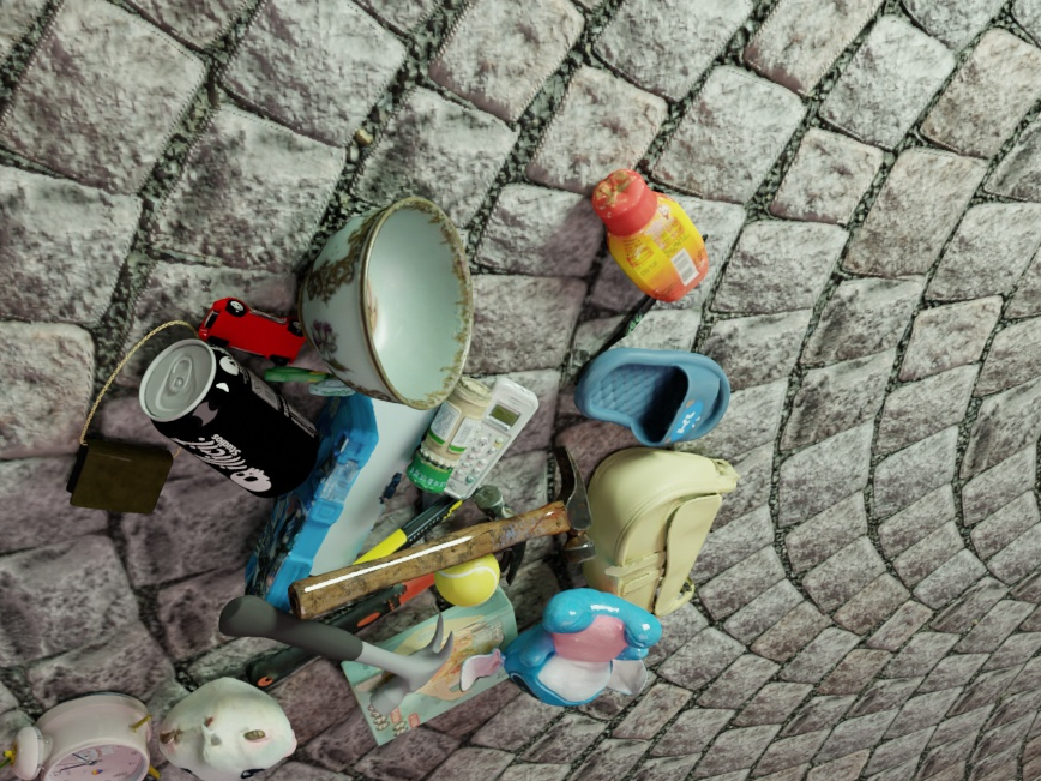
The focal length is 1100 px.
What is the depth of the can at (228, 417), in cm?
88.5
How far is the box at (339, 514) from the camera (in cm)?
100.6
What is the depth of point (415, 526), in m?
1.085
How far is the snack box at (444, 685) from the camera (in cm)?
123.7
